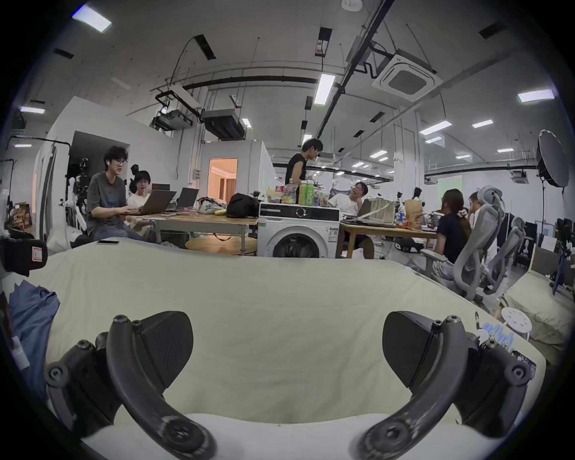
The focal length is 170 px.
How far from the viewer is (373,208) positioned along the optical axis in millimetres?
1320

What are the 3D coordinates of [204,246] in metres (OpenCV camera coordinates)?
(-0.734, 0.145, 1.396)

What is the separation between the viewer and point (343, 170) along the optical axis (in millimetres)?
7896

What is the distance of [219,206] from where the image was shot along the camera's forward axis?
4.107 ft

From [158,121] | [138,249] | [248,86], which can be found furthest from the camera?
[248,86]

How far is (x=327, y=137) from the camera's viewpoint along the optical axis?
308.79 inches

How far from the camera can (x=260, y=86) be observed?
15.111 ft

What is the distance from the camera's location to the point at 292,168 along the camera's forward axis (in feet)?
5.568

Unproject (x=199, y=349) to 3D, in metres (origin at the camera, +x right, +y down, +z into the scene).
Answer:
(-0.171, 0.230, 0.249)

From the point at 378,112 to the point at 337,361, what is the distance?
26.773 feet

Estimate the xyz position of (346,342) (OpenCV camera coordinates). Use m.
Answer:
(0.127, 0.243, 0.305)

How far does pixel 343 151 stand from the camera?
8082 millimetres

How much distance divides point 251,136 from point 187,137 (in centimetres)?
358.6

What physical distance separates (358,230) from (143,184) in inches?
86.93

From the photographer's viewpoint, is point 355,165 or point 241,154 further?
point 355,165

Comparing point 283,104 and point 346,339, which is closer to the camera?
point 346,339

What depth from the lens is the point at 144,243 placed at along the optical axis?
2.731 ft

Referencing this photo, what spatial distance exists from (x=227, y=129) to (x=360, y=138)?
6.762 m

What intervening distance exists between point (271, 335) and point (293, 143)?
8904 millimetres

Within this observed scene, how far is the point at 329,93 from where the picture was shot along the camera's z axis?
2.912 metres

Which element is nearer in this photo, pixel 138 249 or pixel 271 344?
pixel 271 344

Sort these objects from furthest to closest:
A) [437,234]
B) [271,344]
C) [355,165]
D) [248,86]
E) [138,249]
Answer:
[355,165], [248,86], [437,234], [138,249], [271,344]

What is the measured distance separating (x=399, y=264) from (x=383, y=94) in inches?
254.97
